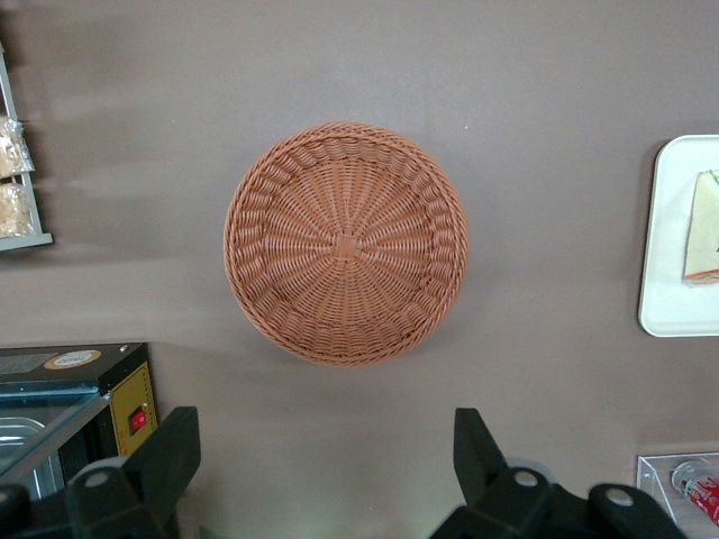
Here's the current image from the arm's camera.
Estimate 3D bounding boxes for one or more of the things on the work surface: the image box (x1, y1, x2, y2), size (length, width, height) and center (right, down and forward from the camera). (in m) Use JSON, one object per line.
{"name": "round wicker basket", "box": [224, 122, 468, 366], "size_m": [0.284, 0.281, 0.056], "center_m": [-0.016, -0.028, 0.547]}

